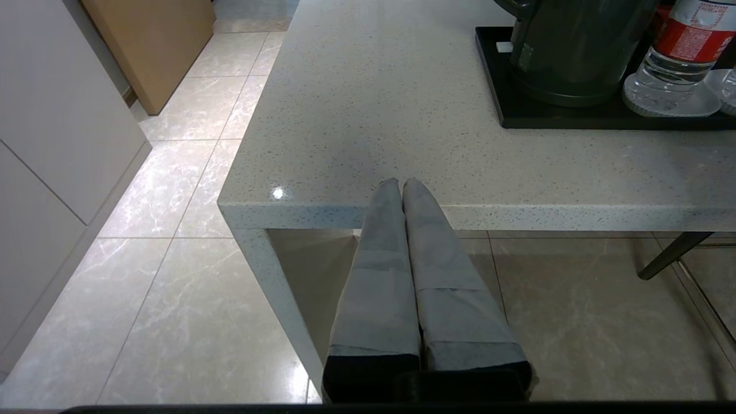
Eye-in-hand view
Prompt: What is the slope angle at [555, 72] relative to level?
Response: 88 degrees

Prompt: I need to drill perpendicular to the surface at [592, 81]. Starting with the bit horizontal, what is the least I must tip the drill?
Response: 3 degrees

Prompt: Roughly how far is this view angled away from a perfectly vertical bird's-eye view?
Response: 41 degrees

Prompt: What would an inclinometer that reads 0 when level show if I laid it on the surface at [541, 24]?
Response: 88 degrees

